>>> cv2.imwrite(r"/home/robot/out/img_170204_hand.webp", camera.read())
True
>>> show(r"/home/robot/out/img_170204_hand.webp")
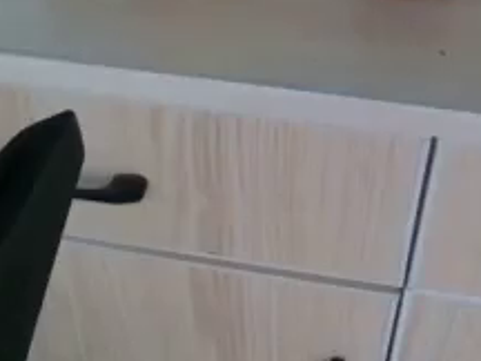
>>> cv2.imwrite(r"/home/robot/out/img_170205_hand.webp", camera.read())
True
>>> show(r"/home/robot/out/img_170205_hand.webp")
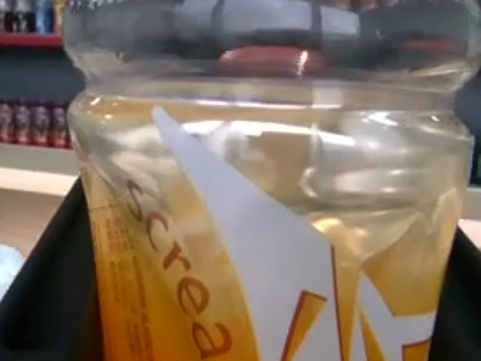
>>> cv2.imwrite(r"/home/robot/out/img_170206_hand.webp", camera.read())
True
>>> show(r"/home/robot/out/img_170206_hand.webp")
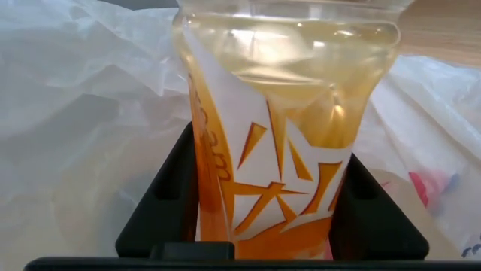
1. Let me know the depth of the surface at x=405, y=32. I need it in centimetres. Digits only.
29.1
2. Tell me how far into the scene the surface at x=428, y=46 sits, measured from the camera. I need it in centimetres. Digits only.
28.7
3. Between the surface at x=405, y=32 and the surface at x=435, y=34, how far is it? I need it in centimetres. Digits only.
3.0
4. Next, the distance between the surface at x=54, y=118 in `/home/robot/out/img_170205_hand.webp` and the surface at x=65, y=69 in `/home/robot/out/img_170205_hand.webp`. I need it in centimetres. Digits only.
23.3
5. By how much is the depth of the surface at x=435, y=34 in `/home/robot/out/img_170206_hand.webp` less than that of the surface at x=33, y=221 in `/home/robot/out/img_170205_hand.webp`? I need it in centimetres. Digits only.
30.8
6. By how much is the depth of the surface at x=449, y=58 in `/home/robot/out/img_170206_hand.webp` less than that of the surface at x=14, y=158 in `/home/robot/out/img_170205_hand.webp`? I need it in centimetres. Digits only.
25.1
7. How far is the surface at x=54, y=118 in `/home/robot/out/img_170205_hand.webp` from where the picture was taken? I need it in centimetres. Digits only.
194.7
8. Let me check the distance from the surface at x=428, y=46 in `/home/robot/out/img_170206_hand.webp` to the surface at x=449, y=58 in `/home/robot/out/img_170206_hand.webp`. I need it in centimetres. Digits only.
2.8
